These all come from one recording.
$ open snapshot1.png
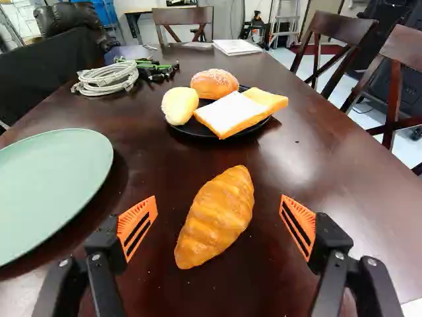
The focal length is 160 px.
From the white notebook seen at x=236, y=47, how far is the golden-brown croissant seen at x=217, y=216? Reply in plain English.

34.9 inches or so.

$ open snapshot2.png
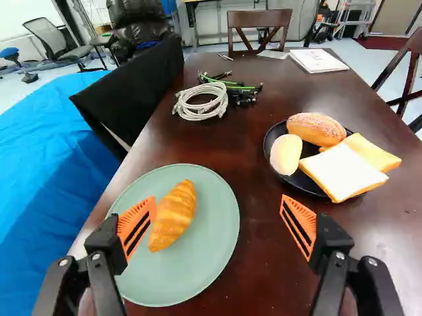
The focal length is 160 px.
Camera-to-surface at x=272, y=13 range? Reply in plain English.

Looks like 35.7 inches.

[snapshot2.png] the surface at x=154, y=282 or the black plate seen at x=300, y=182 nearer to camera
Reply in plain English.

The surface at x=154, y=282 is closest.

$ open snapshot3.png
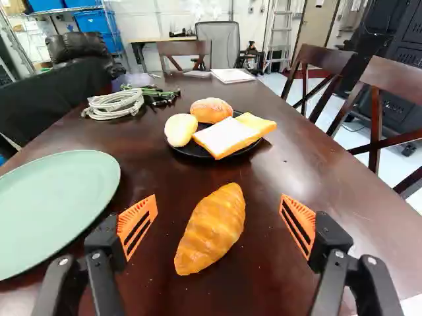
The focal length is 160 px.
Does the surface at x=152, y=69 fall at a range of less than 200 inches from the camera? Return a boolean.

True

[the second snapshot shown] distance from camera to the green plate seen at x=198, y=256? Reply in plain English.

It's 10.3 inches away.

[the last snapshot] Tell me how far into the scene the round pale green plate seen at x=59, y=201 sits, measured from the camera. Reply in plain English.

The camera is 10.1 inches from the round pale green plate seen at x=59, y=201.

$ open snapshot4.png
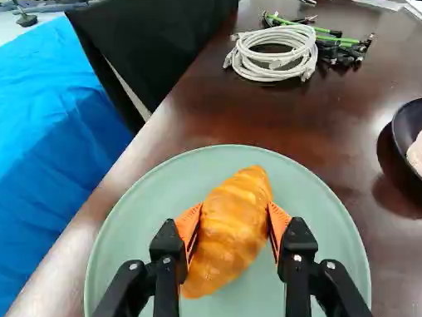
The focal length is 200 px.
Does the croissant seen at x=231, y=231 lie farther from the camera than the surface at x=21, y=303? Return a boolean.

False

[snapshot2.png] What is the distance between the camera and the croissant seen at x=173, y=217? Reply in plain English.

I'd estimate 10.6 inches.

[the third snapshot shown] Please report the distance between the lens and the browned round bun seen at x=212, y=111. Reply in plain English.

I'd say 15.8 inches.

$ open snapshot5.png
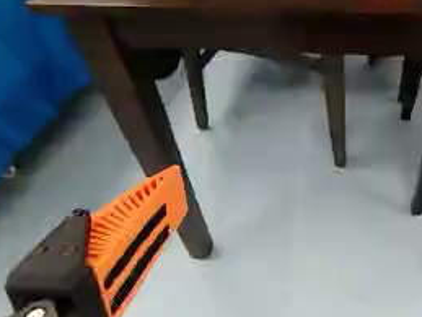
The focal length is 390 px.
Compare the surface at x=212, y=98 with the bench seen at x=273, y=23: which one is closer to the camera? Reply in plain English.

The bench seen at x=273, y=23 is nearer.

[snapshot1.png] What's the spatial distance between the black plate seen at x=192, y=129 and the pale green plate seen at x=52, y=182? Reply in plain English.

That's roughly 9.3 inches.

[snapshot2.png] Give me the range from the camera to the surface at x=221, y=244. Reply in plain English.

10.5 inches.

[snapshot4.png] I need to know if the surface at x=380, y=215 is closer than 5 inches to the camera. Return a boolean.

False

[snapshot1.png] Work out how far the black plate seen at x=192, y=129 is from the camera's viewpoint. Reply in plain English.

Maybe 12.3 inches.

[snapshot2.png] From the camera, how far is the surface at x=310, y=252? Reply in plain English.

4.7 inches or so.

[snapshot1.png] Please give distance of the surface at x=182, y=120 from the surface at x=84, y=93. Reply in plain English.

Estimated: 14.4 inches.

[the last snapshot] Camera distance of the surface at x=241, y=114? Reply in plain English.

55.3 inches or so.

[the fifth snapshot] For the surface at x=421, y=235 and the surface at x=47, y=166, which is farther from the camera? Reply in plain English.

The surface at x=47, y=166 lies farther out.

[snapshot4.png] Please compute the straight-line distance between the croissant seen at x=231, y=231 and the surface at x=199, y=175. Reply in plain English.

Best guess: 4.4 inches.

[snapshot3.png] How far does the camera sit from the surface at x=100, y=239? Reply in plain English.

4.1 inches, roughly.

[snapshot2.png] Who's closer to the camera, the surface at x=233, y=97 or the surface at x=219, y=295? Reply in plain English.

The closer one is the surface at x=219, y=295.

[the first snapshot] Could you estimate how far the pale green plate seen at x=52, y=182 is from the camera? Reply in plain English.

The depth is 9.2 inches.

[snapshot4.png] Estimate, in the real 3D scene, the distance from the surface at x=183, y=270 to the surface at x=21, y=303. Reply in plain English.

Roughly 7.0 inches in a straight line.

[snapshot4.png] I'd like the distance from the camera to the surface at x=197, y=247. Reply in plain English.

The camera is 6.0 inches from the surface at x=197, y=247.

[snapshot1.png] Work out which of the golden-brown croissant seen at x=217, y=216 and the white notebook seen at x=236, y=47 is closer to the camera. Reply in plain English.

Should be the golden-brown croissant.

